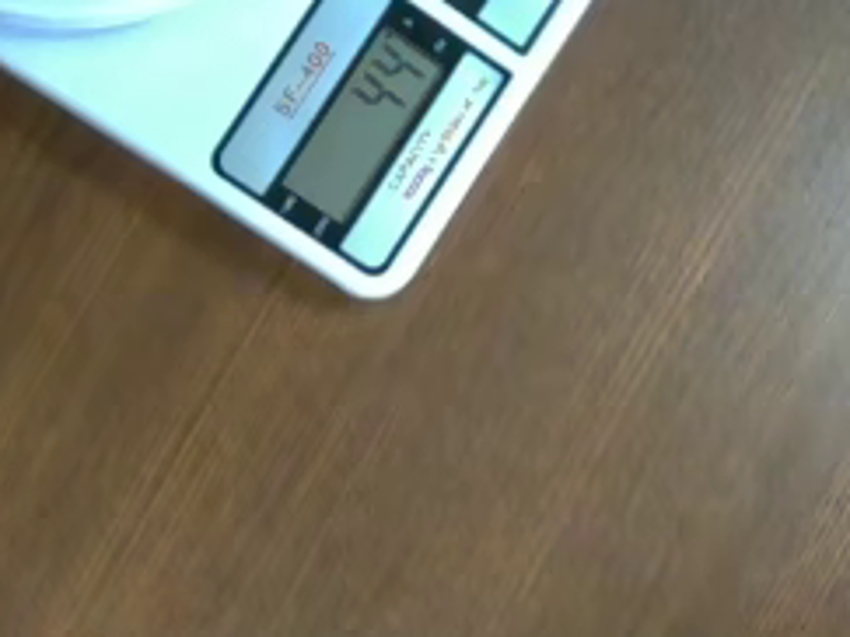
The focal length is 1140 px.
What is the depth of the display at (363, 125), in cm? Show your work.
Actual size ≈ 5.1 cm
Opposite edges: (314, 203), (414, 47)
Size in pixels = sqrt((414 - 314)^2 + (203 - 47)^2) = 185 px
Distance = focal length * actual size / size in pixels = 1140 * 5.1 / 185 = 31.4 cm
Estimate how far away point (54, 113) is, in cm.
32.4
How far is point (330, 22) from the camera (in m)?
0.306
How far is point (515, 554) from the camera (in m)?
0.322
